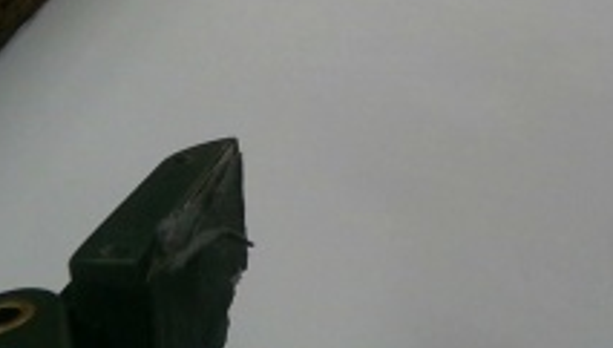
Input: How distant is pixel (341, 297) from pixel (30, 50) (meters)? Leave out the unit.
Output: 0.21
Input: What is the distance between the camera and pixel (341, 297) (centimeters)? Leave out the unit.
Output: 21
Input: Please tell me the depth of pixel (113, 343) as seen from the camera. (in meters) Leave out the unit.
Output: 0.07
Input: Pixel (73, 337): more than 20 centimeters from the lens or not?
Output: no
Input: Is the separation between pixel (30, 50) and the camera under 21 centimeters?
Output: no
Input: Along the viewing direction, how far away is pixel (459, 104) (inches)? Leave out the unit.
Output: 9
